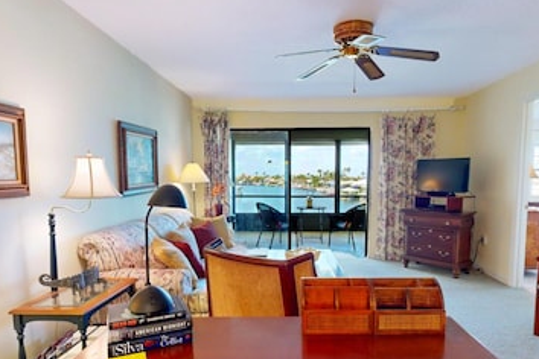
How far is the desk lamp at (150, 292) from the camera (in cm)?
108.9
